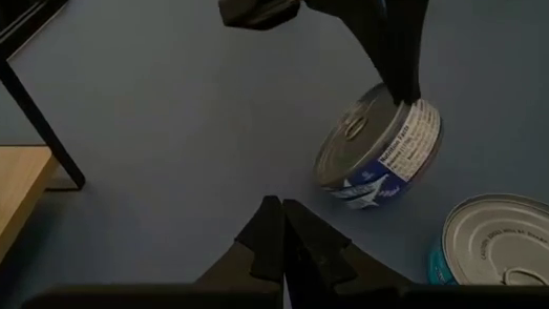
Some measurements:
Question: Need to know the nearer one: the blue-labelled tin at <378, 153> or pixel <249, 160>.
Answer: The blue-labelled tin at <378, 153>.

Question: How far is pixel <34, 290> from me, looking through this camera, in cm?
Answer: 21.3 cm.

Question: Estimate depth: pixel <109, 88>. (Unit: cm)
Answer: 36.6 cm.

